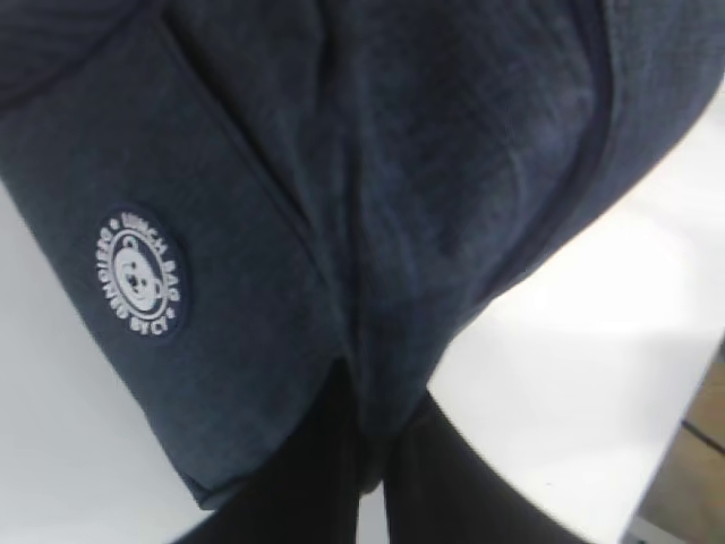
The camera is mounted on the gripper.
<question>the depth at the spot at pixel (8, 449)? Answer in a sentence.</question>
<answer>It's roughly 15.1 cm from the lens.</answer>
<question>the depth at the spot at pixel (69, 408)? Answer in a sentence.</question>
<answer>It's roughly 15.8 cm from the lens.</answer>
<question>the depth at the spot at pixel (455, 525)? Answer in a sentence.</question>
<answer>It's roughly 6.4 cm from the lens.</answer>
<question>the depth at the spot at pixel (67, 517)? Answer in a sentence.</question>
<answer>It's roughly 15.1 cm from the lens.</answer>
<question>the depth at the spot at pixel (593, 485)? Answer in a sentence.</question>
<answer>It's roughly 26.8 cm from the lens.</answer>
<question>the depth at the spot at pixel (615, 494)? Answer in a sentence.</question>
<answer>It's roughly 27.1 cm from the lens.</answer>
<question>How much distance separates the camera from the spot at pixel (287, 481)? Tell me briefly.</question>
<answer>Looks like 7.4 cm.</answer>
